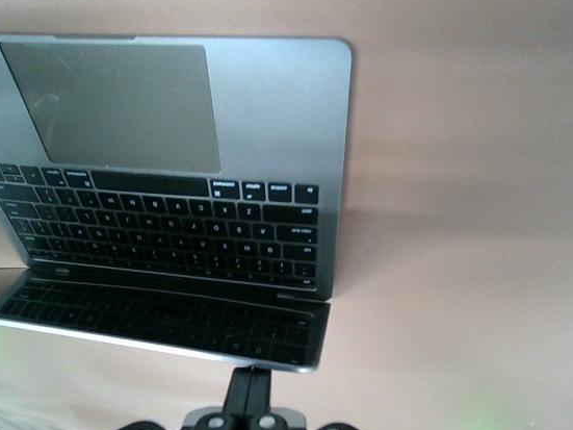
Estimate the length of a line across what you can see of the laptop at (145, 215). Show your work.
Actual span ≈ 20.1 cm
Endpoints: (143, 346), (148, 36)
Span in the image = √((148 − 143)² + (346 − 36)²) = 310 px
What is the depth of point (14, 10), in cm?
24.2
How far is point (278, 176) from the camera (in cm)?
27.7
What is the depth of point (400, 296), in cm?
34.3
